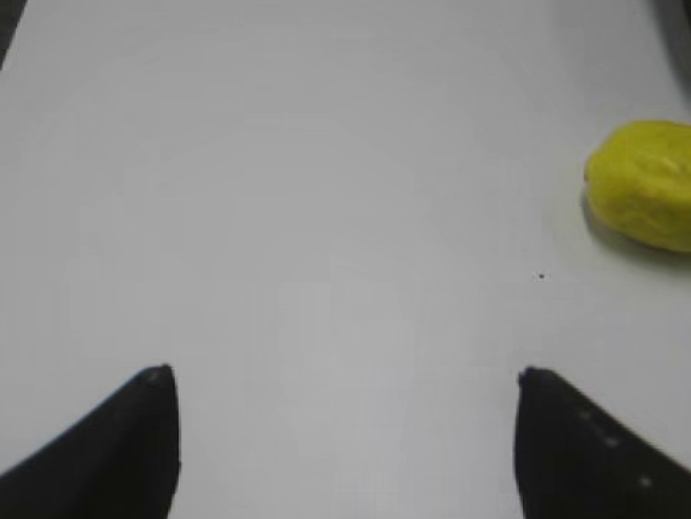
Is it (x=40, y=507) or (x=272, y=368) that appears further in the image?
(x=272, y=368)

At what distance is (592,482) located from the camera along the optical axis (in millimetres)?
89

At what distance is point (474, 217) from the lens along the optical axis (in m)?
0.364

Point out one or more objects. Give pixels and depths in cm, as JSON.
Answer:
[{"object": "lemon", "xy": [671, 187], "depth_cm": 30.7}]

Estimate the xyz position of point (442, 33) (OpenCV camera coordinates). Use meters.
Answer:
(0.065, -0.151, 0.433)

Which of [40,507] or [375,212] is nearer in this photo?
[40,507]

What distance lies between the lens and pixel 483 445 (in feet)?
1.004

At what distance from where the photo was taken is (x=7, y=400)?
0.330 m

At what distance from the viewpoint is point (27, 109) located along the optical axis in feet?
1.390

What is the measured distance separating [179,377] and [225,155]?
0.461 feet

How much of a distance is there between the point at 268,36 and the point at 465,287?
226 millimetres

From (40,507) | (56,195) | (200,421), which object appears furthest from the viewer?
(56,195)

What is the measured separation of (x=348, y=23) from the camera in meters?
0.443

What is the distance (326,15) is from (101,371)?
0.909 ft

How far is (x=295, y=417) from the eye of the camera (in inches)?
12.54

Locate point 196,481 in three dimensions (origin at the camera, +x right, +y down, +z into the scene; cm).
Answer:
(-7.0, 10.4, 30.8)

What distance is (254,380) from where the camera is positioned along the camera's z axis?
32.9cm

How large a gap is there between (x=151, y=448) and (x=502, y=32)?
39.5cm
